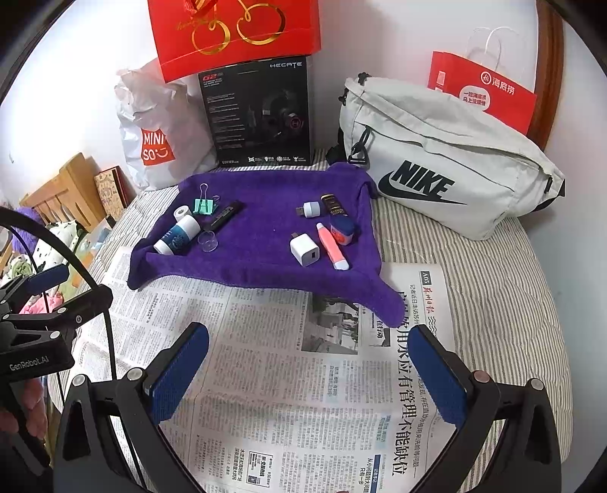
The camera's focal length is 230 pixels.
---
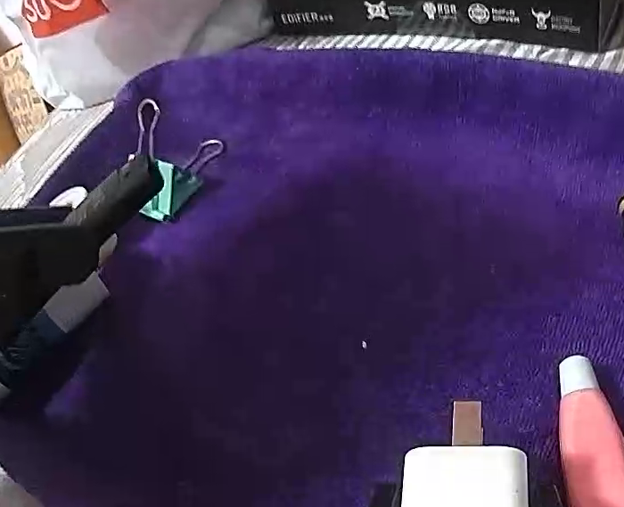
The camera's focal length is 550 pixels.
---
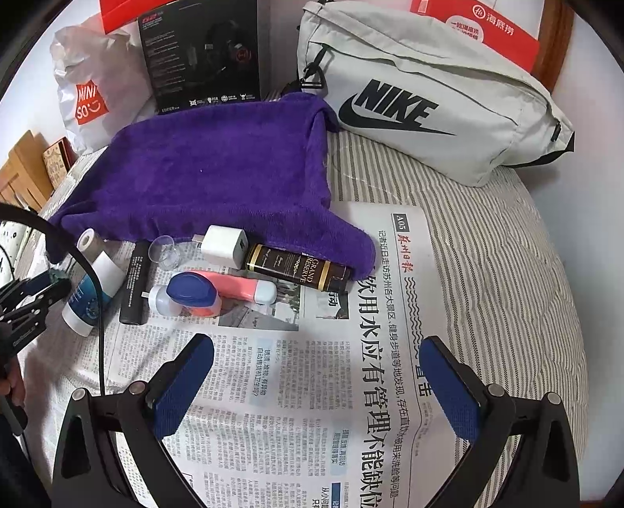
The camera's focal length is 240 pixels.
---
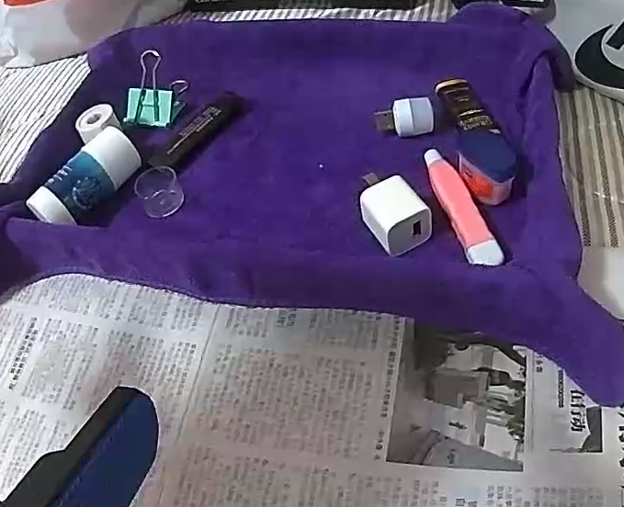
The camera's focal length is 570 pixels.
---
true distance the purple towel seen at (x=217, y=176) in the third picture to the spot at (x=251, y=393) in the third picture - 215 mm
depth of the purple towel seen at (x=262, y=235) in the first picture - 334 mm
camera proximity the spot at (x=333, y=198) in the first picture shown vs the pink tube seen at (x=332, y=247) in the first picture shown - the pink tube seen at (x=332, y=247) in the first picture shown
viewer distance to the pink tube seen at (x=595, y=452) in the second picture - 109 mm
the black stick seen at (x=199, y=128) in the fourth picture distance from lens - 363 mm
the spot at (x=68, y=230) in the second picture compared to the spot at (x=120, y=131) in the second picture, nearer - the spot at (x=68, y=230) in the second picture
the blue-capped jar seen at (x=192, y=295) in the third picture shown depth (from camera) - 141 mm
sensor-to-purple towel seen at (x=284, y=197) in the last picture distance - 330 mm
